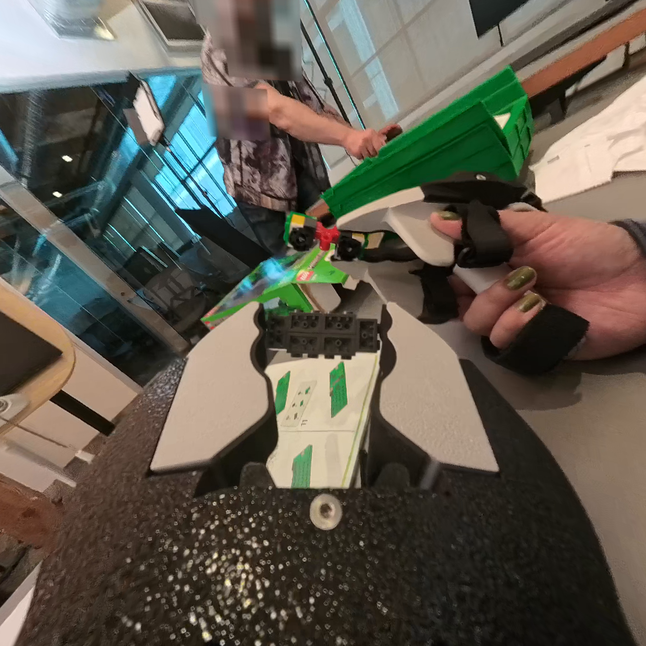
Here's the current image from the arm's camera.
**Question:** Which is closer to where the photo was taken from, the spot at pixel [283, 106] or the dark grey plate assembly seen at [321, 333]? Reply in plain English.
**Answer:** Of the two, the spot at pixel [283, 106] and the dark grey plate assembly seen at [321, 333], the one nearest the camera is the dark grey plate assembly seen at [321, 333].

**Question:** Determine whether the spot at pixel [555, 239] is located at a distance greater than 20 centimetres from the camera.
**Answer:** no

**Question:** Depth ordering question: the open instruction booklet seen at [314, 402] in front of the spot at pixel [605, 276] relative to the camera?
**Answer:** no

